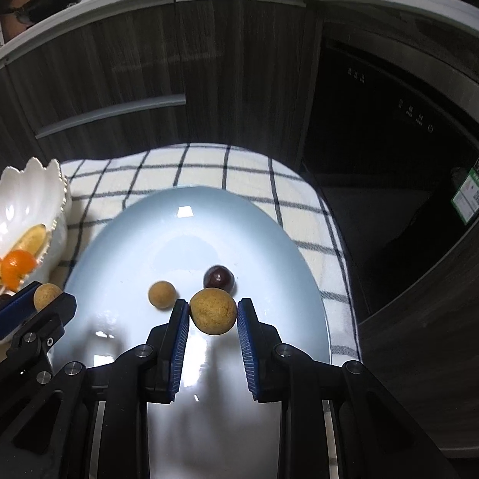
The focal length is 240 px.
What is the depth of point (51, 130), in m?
0.652
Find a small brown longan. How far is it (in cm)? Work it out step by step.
Location: (162, 294)
Endpoints: (162, 281), (162, 309)
Size in the image = 309 - 281 = 28 px
Physical size: about 2.4 cm
Depth = focal length * physical size / size in the image = 240 * 2.4 / 28 = 20.6 cm
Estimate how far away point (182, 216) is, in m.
0.255
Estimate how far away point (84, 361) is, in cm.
16.7
